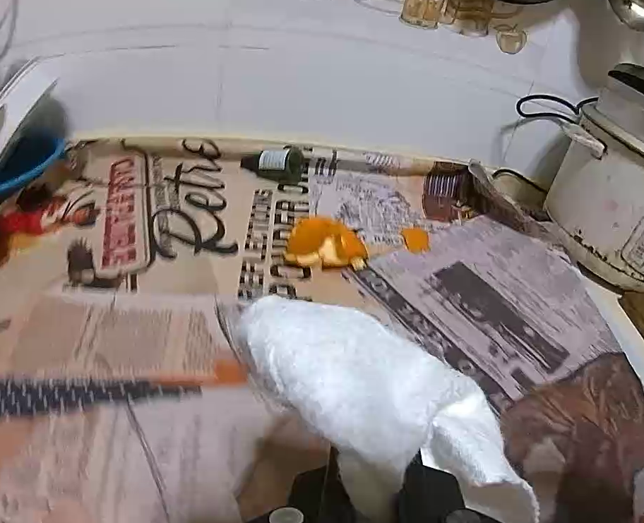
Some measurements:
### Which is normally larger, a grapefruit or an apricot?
A grapefruit.

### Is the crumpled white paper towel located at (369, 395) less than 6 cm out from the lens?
no

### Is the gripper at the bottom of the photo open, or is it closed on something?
Closed on a white, crumpled item.

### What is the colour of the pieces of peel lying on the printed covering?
The pieces of peel are orange.

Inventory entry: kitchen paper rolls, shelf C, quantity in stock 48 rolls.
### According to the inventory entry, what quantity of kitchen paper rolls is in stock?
48 rolls.

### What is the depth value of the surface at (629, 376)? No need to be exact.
It's about 38 cm away.

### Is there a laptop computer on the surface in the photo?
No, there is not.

